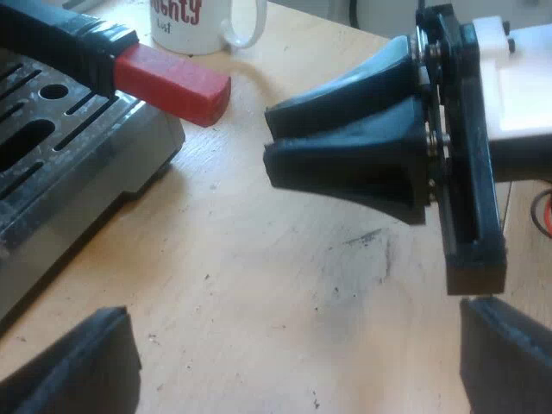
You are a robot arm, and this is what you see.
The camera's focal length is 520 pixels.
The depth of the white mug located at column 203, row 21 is 49.8cm.
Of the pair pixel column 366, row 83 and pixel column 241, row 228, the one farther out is pixel column 241, row 228.
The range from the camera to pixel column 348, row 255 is 36.8cm.
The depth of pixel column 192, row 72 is 22.3cm.
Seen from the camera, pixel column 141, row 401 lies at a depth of 27.9cm.
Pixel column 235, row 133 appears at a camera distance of 44.8cm.
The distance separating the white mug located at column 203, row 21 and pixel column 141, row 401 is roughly 35.9cm.
